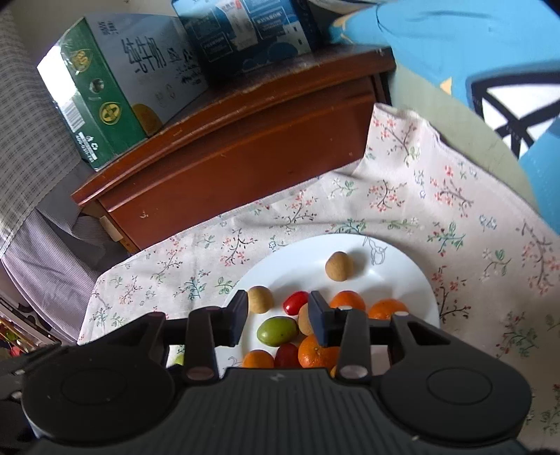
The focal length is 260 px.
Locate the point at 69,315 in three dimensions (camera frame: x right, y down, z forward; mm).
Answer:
(-555, 212, 510)

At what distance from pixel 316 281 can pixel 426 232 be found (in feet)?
0.41

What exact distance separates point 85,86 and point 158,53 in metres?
0.15

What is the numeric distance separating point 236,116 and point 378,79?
186 millimetres

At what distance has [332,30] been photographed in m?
0.36

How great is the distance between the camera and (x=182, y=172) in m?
0.33

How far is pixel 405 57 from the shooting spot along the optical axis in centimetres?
20.6

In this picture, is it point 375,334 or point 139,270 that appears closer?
point 375,334

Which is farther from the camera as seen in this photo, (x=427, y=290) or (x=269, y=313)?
(x=269, y=313)

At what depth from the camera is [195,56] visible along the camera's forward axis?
1.460ft

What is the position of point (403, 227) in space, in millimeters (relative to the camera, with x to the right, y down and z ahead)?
(136, -9, 256)

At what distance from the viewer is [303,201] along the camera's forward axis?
35.5cm

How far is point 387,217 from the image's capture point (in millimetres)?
280

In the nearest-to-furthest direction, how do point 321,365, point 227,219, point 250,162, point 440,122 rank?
point 321,365 → point 440,122 → point 250,162 → point 227,219

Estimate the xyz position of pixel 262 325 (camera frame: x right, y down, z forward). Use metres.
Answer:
(-0.012, 0.077, 0.216)

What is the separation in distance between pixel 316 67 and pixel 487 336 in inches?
12.28

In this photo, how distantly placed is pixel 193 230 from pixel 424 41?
38.9 centimetres

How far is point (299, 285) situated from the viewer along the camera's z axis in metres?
0.26

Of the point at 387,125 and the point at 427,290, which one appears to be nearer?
the point at 427,290

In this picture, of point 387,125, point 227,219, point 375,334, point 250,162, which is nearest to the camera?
point 375,334

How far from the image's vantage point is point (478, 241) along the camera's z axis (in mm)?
188

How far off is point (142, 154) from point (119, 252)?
398 mm

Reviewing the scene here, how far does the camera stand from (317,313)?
104mm
